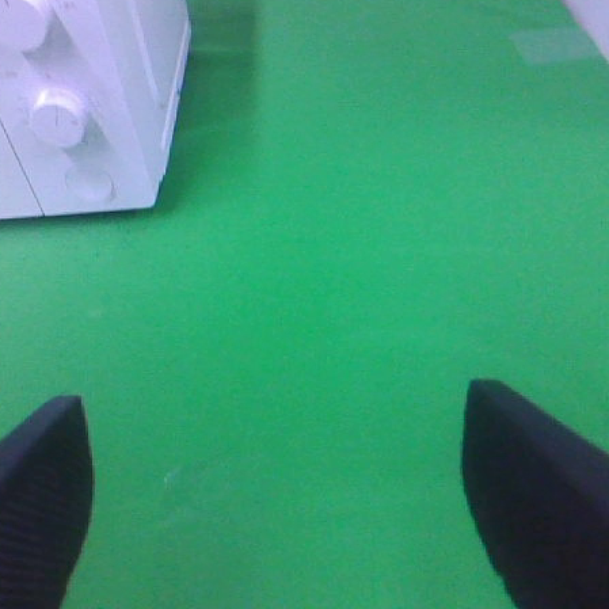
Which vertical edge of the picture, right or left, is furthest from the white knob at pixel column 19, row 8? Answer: right
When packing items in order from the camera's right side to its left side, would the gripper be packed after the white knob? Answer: no
